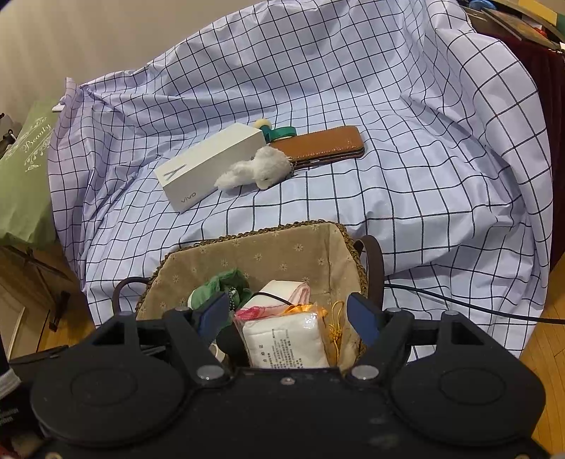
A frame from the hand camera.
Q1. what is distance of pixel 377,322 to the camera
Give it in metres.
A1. Somewhere near 0.092 metres.

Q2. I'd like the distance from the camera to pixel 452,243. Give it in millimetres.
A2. Roughly 274 millimetres.

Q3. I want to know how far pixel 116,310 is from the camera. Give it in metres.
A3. Roughly 0.234 metres.

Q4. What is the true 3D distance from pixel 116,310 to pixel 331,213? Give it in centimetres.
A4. I'd say 27.3 centimetres.

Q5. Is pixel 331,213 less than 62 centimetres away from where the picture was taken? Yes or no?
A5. yes

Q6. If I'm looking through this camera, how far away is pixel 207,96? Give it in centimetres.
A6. Close to 54.4 centimetres.

